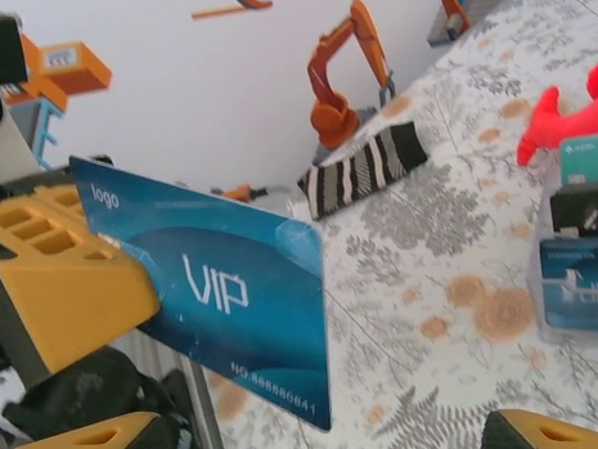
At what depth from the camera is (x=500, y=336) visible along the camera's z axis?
1.151 feet

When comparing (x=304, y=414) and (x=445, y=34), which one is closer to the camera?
(x=304, y=414)

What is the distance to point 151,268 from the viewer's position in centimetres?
13.5

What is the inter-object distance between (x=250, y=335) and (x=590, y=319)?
269 millimetres

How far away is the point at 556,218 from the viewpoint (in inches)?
12.81

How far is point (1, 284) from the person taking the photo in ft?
0.45

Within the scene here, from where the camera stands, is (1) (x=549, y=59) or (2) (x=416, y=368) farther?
(1) (x=549, y=59)

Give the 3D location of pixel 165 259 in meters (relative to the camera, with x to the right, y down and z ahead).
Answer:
(-0.033, 0.009, 0.128)

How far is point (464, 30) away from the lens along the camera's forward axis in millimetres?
765

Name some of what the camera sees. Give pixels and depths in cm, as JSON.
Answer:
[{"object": "blue card", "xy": [226, 299], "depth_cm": 11.8}]

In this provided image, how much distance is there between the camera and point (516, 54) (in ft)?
1.87

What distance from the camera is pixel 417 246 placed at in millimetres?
466

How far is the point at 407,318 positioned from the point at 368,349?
0.04 m

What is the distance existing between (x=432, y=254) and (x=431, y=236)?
0.02 metres

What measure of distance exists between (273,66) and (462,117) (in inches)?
10.60

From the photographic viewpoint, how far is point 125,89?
2.092 feet

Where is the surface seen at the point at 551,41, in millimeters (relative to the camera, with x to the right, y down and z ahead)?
(274, -199, 546)

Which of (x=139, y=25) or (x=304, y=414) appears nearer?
(x=304, y=414)
